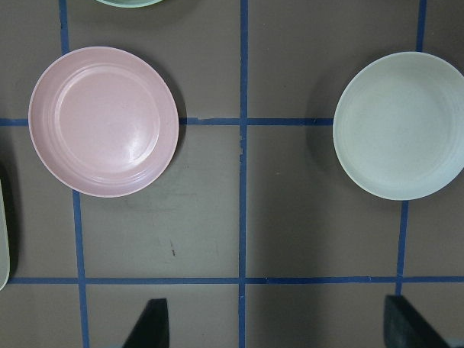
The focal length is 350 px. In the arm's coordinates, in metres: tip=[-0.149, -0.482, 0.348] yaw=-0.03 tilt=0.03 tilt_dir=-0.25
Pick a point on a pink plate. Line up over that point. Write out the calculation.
Pink plate: pixel (104, 115)
Spot straight below the gripper: (250, 187)
Gap right in the picture: about -0.202 m
Gap up in the picture: about 0.108 m
Picture right, in the arm's axes = (cos(yaw), sin(yaw)) = (cos(-0.03), sin(-0.03)) = (1.000, -0.030)
Picture up, in the arm's axes = (-sin(yaw), cos(yaw)) = (0.030, 1.000)
Move = gap right * picture right + gap up * picture up = -0.202 * (1.000, -0.030) + 0.108 * (0.030, 1.000) = (-0.199, 0.114) m
Target = tip + move = (-0.149, -0.482) + (-0.199, 0.114) = (-0.348, -0.368) m
Distance to move = sqrt((-0.199)^2 + 0.114^2) = 0.229 m
Lined up to begin with (within 0.02 m)? 0.229 >= 0.02, so no
